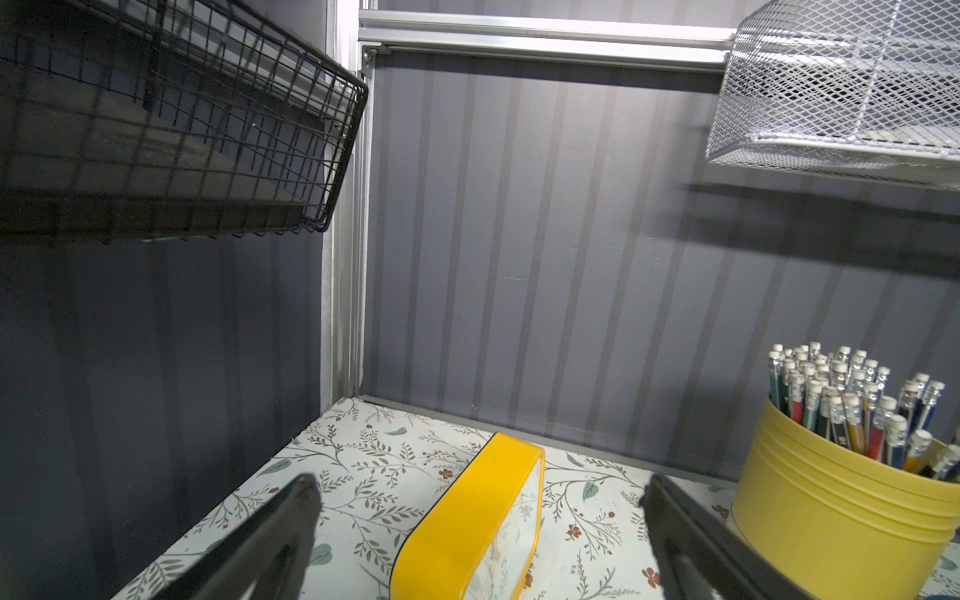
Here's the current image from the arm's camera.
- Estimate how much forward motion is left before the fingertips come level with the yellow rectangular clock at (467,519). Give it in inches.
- 2.5 inches.
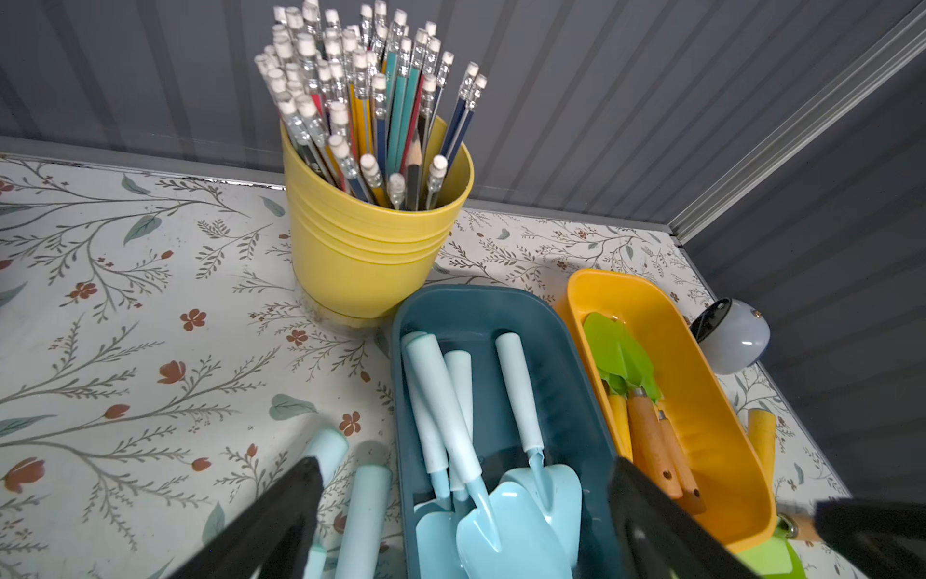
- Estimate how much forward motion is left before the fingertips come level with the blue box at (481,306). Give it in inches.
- 8.1 inches.
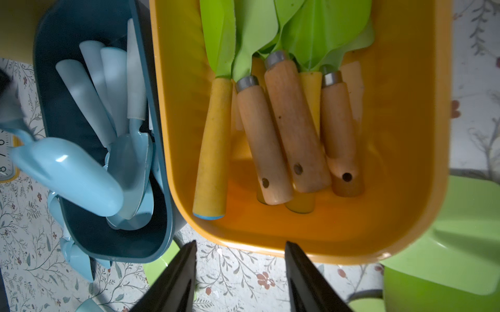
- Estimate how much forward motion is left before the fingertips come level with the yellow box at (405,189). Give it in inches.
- 0.6 inches.
